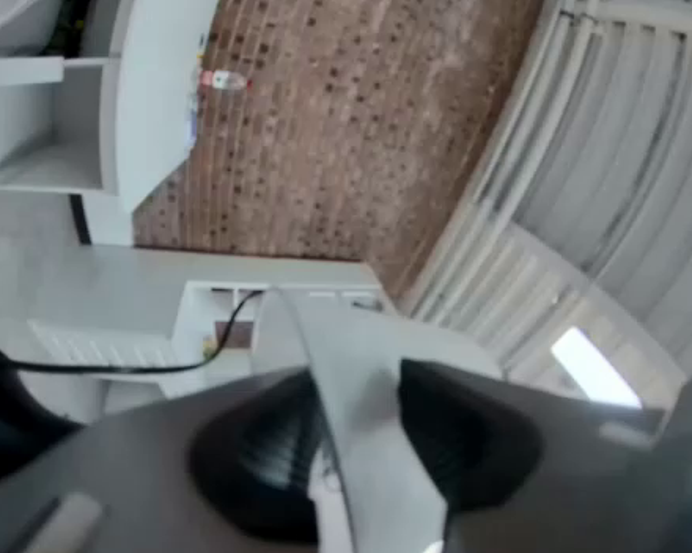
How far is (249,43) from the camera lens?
69.7 cm

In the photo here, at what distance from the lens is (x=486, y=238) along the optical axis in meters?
1.42

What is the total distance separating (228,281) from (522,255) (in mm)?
1959

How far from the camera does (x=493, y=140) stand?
133.3cm

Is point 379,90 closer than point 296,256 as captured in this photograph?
Yes

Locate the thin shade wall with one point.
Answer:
(364,380)

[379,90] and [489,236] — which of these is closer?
[379,90]

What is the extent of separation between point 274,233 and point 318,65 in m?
0.95

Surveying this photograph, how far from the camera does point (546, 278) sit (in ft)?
4.37

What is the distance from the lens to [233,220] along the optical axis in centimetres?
126.4

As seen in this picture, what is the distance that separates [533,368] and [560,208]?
115.5 centimetres

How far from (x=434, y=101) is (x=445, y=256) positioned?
3.756ft

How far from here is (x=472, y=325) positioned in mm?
1917

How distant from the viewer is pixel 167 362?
36.28 inches

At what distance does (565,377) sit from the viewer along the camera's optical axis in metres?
1.17

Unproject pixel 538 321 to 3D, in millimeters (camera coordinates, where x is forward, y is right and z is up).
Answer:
(1379, 1349, -355)

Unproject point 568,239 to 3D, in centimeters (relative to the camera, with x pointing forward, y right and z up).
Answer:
(118.4, 147.6, 20.5)

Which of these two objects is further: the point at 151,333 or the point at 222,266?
the point at 222,266
